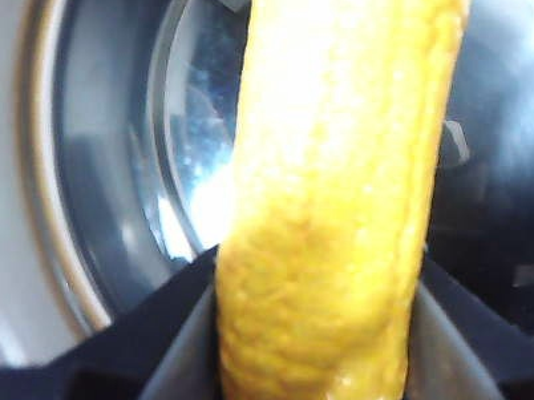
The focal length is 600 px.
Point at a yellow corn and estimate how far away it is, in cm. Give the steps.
Position in the image: (347, 91)
Opposite edges: (238, 114), (439, 139)
Span in the image = sqrt((439 - 238)^2 + (139 - 114)^2) = 203 px
True span: about 3.5 cm
Distance from the camera = focal length * true span / span in the image = 600 * 3.5 / 203 = 10.3 cm
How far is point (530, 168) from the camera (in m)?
0.162
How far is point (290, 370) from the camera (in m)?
0.103
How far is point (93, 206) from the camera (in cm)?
15.7
